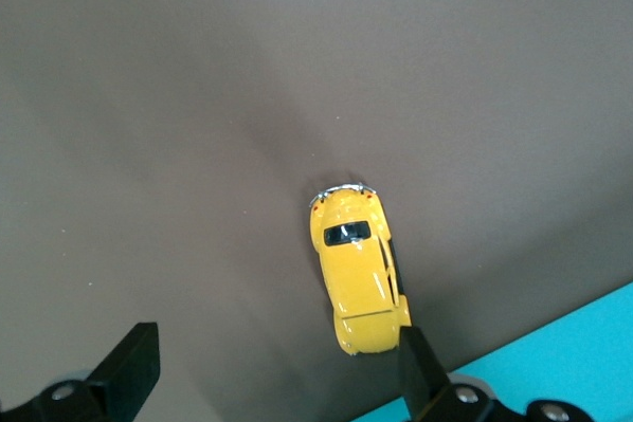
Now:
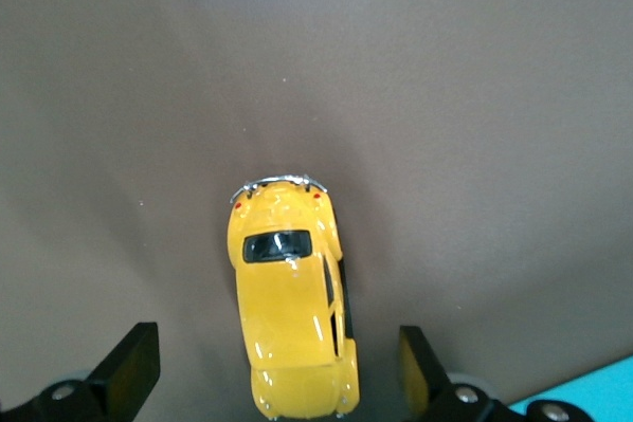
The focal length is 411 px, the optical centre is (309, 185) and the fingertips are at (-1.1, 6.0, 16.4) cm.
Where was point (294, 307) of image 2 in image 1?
[361, 274]
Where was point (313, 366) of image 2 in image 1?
[379, 313]
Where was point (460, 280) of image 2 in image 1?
[479, 246]
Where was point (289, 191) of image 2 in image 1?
[350, 195]
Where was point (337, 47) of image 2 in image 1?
[372, 90]
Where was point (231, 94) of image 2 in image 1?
[301, 131]
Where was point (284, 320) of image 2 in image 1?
[355, 284]
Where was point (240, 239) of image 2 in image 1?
[320, 231]
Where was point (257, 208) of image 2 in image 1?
[329, 209]
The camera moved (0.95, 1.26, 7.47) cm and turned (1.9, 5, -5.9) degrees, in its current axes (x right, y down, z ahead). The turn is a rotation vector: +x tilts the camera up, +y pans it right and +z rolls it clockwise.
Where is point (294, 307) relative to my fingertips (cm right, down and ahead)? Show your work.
In image 1: (361, 274)
Lens distortion: small
With the camera's turn undone = (361, 274) rotated by (-1.9, -5, 5.9) degrees = (315, 291)
Shift in x = 315 - 294 = 21 px
Pixels from centre = 315 - 309 = 6 px
Depth = (focal length · move right - pixels from centre · move ahead) / shift = (411 · 0.95 - 6 · 7.47) / 21 = (390.45 - 44.82) / 21 = 345.63 / 21 = 16.5 cm
Right of the camera = (x - centre x) · depth / focal length = (294 - 309) · 16.5 / 411 = -0.6 cm
Down from the camera = (y - centre y) · depth / focal length = (307 - 185) · 16.5 / 411 = 4.9 cm
Offset = (right, down, depth) - fingertips = (-0.6, 4.9, 16.5) - (-1.1, 6.0, 16.4) = (0.5, -1.1, 0.1) cm
If I closed now, would that point be between the fingertips? maybe
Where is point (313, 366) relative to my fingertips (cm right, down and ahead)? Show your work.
In image 1: (379, 313)
Lens distortion: small
With the camera's turn undone = (379, 313) rotated by (-1.9, -5, 5.9) degrees = (329, 332)
Shift in y = 332 - 366 = -34 px
Pixels from centre = 332 - 185 = 147 px
Depth = (focal length · move down - pixels from centre · move ahead) / shift = (411 · 1.26 - 147 · 7.47) / (-34) = (517.86 - 1098.09) / (-34) = -580.23 / (-34) = 17.1 cm
Right of the camera = (x - centre x) · depth / focal length = (313 - 309) · 17.1 / 411 = 0.2 cm
Down from the camera = (y - centre y) · depth / focal length = (366 - 185) · 17.1 / 411 = 7.5 cm
Offset = (right, down, depth) - fingertips = (0.2, 7.5, 17.1) - (-1.1, 6.0, 16.4) = (1.3, 1.5, 0.7) cm
If I closed now, would that point be between the fingertips? maybe
